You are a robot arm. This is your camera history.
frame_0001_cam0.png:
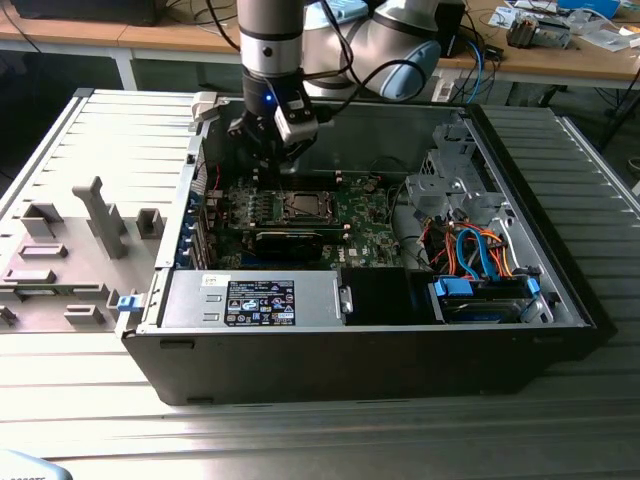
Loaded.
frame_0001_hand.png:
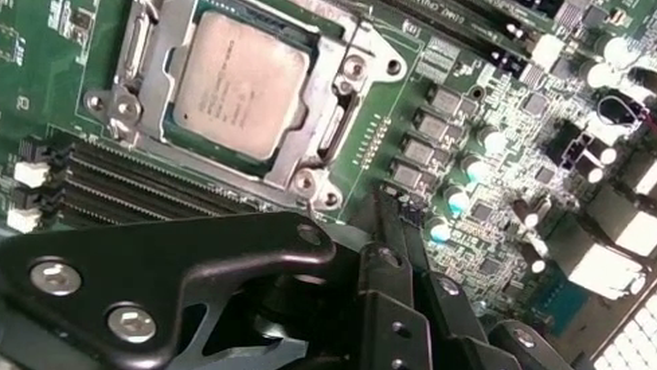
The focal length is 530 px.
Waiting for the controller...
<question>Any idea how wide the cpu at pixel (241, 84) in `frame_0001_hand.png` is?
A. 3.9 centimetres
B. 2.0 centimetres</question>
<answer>A</answer>
